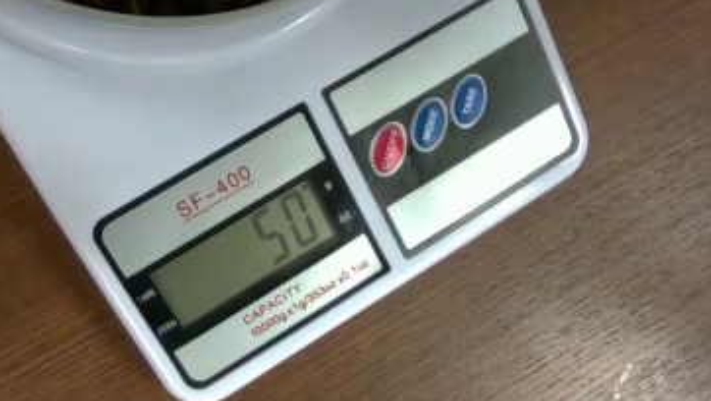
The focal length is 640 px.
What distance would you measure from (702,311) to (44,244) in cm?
22.6

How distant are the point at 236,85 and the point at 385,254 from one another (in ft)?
0.213

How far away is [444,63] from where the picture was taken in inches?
7.59

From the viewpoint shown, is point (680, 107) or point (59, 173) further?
point (680, 107)

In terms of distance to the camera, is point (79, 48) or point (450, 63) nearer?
point (79, 48)

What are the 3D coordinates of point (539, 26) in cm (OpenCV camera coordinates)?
(5.4, -5.2, 20.3)

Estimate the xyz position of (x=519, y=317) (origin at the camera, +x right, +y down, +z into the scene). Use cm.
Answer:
(5.5, 4.0, 22.1)

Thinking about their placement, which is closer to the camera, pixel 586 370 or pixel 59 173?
pixel 59 173

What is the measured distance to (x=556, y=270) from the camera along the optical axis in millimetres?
226

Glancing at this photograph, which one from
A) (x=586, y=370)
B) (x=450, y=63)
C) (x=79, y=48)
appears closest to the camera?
(x=79, y=48)

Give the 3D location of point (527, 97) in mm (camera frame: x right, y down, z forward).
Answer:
(51, -31, 203)

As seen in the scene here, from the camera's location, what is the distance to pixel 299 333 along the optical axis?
7.17 inches

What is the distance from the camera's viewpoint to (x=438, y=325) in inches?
8.36

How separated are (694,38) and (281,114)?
0.519 ft

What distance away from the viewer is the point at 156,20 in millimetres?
155

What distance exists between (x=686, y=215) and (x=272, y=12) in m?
0.168

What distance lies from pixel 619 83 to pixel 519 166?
0.059 meters

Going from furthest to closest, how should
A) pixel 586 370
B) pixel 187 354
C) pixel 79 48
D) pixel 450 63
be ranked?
pixel 586 370
pixel 450 63
pixel 187 354
pixel 79 48

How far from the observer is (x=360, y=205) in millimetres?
187

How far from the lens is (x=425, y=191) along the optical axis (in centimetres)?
19.4

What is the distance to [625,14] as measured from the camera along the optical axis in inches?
9.30

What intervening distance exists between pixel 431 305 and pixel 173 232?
89mm

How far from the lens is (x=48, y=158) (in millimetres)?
157
